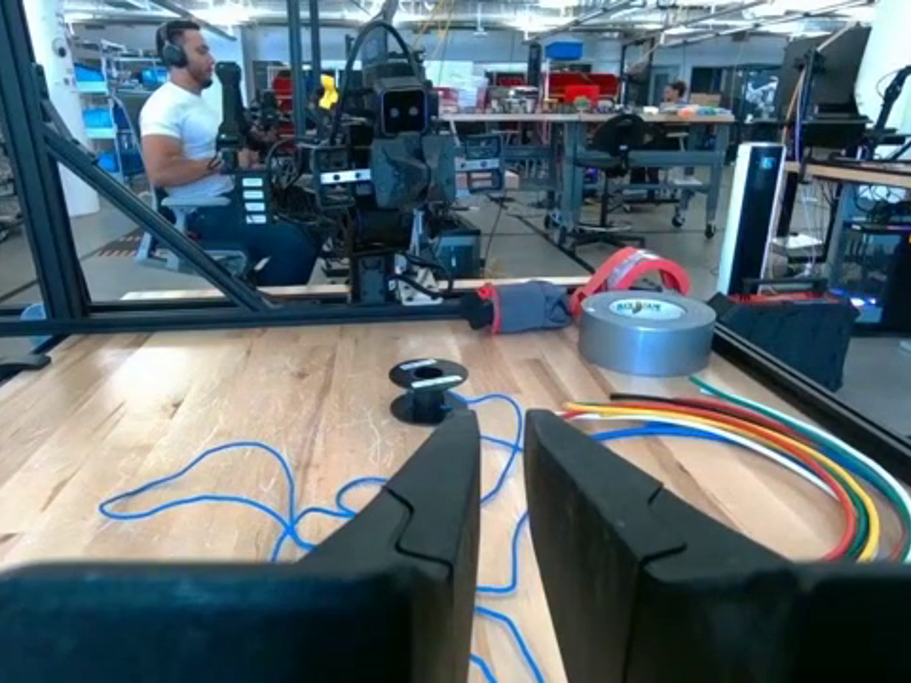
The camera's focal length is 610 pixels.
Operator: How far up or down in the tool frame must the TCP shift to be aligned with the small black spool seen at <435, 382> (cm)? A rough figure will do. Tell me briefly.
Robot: It's 16 centimeters down.
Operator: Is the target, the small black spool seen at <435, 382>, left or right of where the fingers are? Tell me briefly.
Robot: Left!
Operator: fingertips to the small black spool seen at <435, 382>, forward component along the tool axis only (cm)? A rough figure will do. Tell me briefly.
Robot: The small black spool seen at <435, 382> is 37 centimeters ahead.
